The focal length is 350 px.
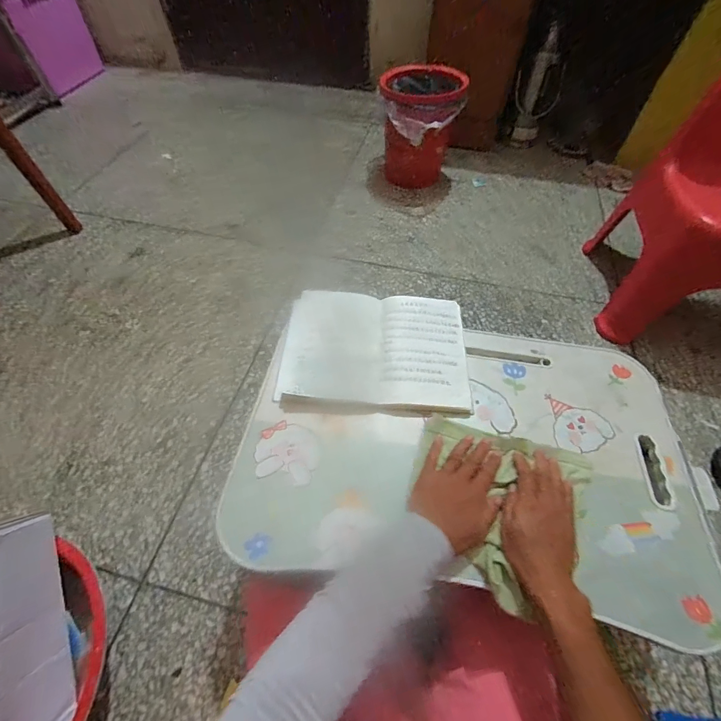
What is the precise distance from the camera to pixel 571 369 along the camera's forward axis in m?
0.55

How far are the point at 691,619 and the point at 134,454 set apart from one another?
0.87 metres

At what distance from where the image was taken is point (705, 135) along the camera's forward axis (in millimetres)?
805

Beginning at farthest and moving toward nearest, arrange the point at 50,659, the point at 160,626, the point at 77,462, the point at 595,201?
the point at 595,201 > the point at 77,462 > the point at 160,626 > the point at 50,659

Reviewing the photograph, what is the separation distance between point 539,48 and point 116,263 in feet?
4.57

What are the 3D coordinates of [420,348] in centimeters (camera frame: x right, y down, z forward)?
(9.4, -1.9, 55.3)

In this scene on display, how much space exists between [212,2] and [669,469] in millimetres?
2015

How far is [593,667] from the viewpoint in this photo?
0.33m

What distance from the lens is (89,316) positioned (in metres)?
0.88

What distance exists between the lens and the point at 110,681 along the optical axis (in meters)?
0.51

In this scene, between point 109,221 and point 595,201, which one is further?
point 595,201

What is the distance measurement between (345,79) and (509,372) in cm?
151.1

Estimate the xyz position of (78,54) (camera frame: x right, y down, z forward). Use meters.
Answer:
(-1.078, -1.171, 1.356)

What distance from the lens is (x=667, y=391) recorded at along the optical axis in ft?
2.58

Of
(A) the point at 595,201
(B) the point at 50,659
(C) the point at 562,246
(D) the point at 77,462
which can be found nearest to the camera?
(B) the point at 50,659

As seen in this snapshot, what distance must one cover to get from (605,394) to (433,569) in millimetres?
359

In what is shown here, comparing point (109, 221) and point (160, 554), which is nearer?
point (160, 554)

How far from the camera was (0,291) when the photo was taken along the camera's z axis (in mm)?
903

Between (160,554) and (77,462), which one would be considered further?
(77,462)

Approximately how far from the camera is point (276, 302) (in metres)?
0.94

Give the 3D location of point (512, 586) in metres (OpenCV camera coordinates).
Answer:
(0.164, 0.243, 0.382)

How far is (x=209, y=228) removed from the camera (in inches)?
41.23

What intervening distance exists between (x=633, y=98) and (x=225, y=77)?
154.1 centimetres
